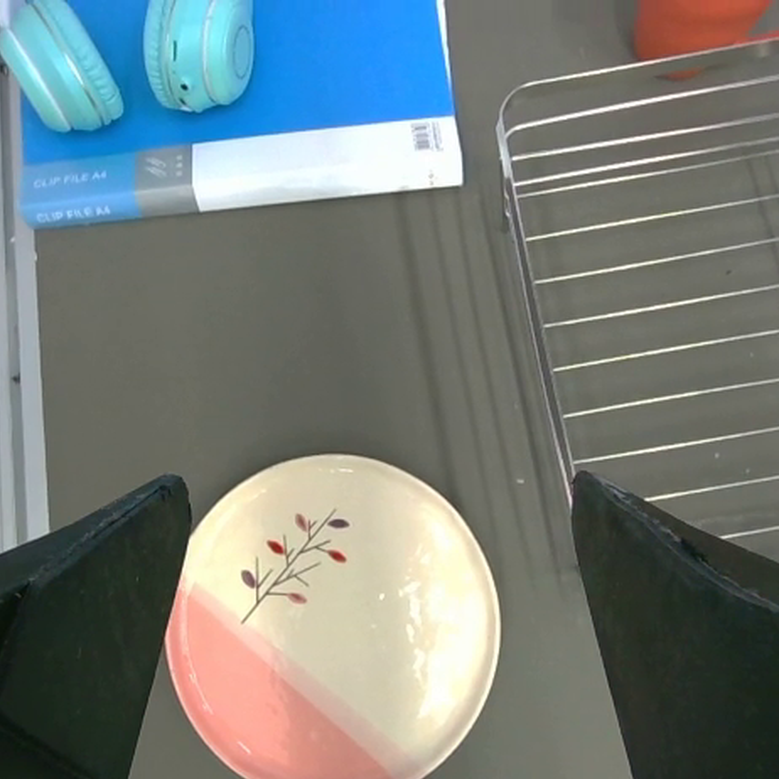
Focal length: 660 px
1. Left or right of the gripper: the dish rack at (707, 220)?
right
2. Given the gripper's current pointing direction, how far ahead of the fingertips is the dish rack at (707, 220)? Answer in centimeters. Number only.
31.4
